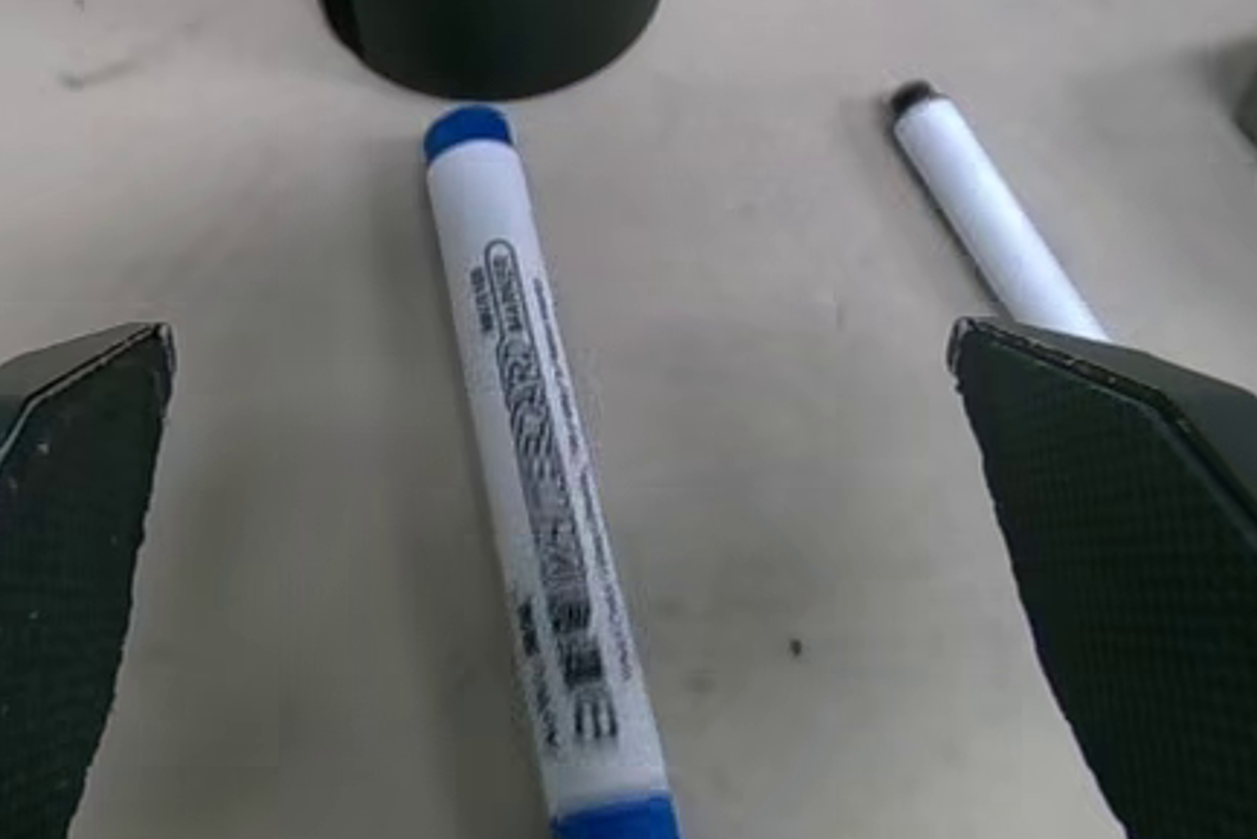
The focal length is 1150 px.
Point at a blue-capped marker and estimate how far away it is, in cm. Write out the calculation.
Pixel: (538, 532)
Edge pixels: (495, 548), (605, 524)
Span in pixels = √((605 - 495)² + (548 - 524)²) = 113 px
True span ≈ 1.2 cm
Depth = focal length × true span / span in pixels = 1150 × 1.2 / 113 = 12.2 cm
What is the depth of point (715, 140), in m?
0.159
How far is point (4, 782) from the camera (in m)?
0.067
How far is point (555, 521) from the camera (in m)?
0.119
